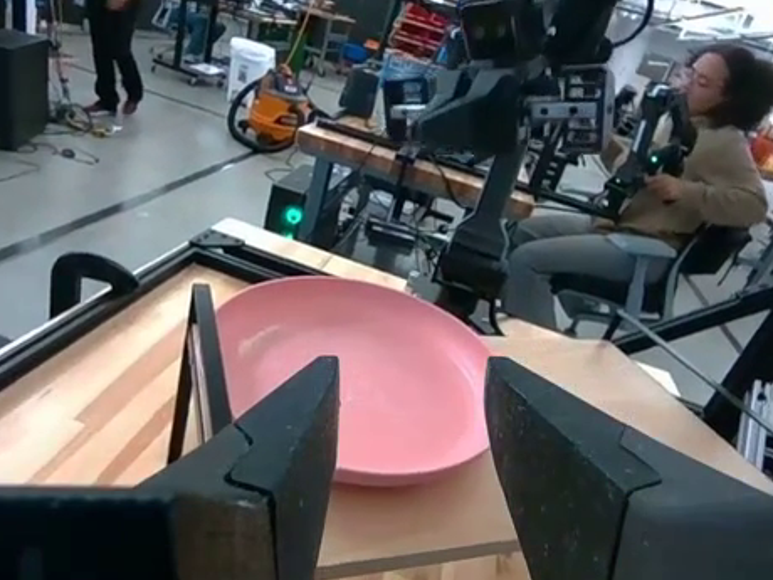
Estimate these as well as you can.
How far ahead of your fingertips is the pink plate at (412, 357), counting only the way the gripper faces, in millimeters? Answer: Measured along the approach axis, the fingertips are short of the pink plate at (412, 357) by 249 mm.
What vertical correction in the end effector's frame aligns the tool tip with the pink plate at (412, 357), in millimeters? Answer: The gripper's vertical error to the pink plate at (412, 357), expressed in its own frame, is 123 mm down.
